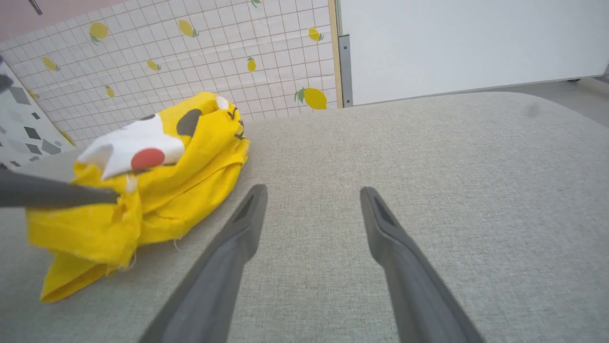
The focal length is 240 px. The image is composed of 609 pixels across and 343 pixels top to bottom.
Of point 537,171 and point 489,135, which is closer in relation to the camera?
point 537,171

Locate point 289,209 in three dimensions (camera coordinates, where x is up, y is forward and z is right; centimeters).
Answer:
(-3.7, 21.8, -1.4)

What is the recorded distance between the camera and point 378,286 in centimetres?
15.7

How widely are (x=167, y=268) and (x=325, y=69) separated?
78.9 cm

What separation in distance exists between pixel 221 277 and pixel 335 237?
0.135 metres

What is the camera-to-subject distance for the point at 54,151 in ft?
3.585

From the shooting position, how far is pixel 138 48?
2.622 feet

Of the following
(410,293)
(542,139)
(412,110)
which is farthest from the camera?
(412,110)

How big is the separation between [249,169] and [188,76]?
765mm

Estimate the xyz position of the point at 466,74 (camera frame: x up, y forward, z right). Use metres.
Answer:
(0.410, 0.990, 0.691)

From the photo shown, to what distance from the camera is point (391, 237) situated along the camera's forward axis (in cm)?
8.0

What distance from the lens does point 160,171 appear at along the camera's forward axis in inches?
7.48

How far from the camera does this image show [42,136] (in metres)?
1.039

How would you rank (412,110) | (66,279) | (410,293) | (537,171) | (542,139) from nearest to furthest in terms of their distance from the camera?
(410,293)
(66,279)
(537,171)
(542,139)
(412,110)

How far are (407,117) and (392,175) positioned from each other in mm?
138

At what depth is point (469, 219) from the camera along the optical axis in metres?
0.188

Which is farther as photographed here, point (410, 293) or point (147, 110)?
point (147, 110)

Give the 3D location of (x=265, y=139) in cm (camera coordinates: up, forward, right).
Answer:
(4.4, 33.8, -5.7)

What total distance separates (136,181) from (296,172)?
5.74 inches

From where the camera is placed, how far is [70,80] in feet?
2.868

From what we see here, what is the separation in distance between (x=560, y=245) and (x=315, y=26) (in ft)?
2.598

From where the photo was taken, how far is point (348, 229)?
0.632 feet

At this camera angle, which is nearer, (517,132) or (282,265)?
(282,265)
